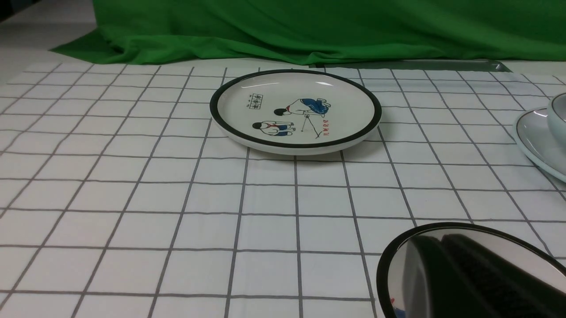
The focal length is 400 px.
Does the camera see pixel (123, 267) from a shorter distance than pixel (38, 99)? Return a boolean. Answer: True
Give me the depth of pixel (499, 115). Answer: About 47.9 centimeters
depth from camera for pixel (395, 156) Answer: About 40.1 centimeters
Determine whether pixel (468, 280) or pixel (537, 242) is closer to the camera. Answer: Pixel (468, 280)
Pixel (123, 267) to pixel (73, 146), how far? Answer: About 17.9 centimeters
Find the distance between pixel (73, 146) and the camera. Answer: About 39.9 centimeters
